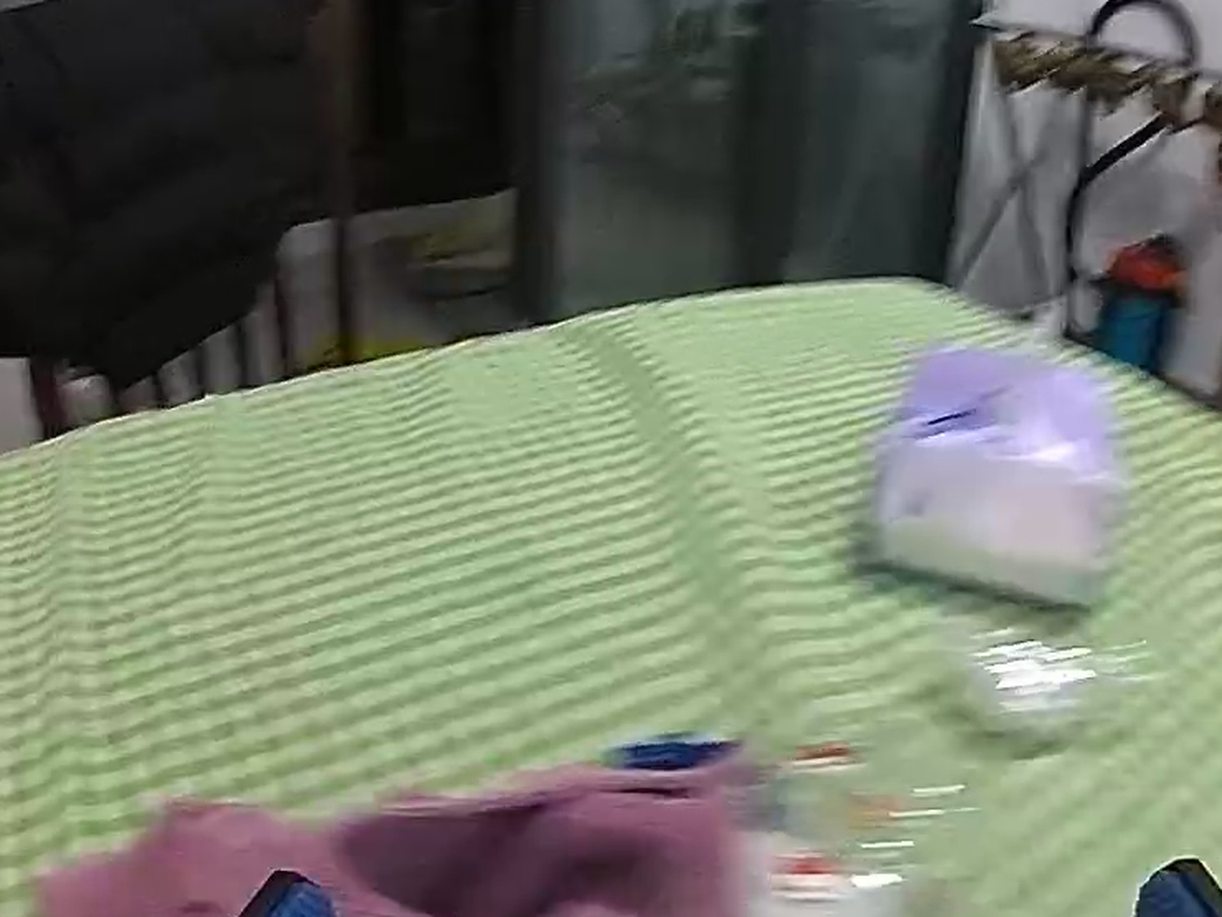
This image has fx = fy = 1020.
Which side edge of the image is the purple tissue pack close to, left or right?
right
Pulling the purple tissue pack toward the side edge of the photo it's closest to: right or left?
right
